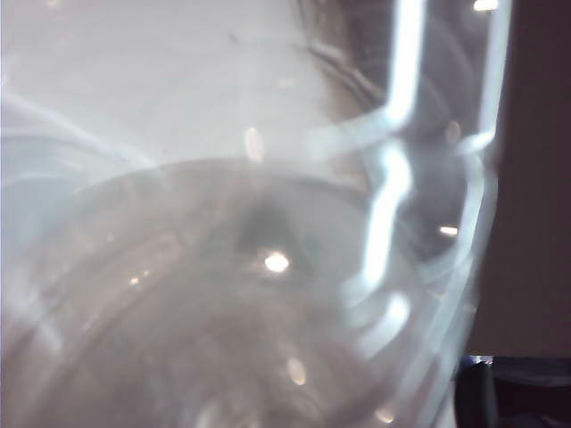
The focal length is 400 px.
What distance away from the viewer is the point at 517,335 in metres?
0.479
